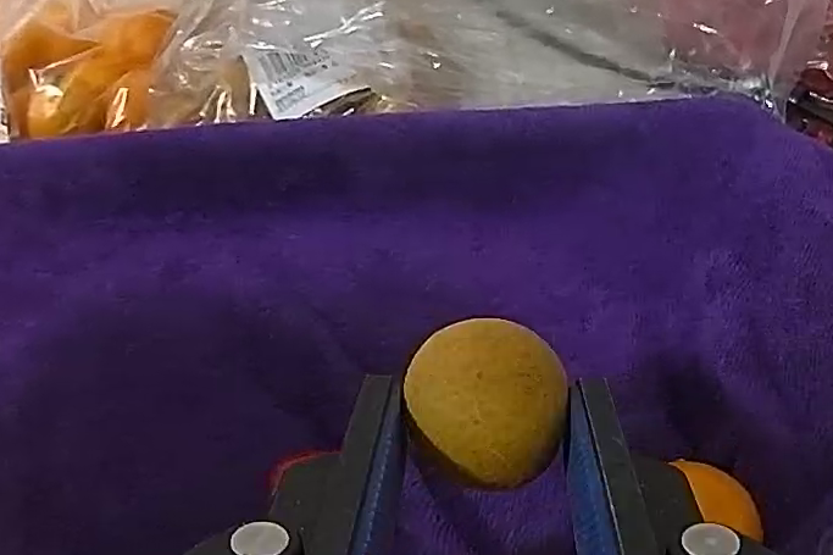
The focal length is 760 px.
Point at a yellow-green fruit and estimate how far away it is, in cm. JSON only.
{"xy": [481, 388], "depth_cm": 11.0}
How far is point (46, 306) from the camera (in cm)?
20.9
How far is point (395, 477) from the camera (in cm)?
10.0
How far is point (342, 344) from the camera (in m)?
0.192
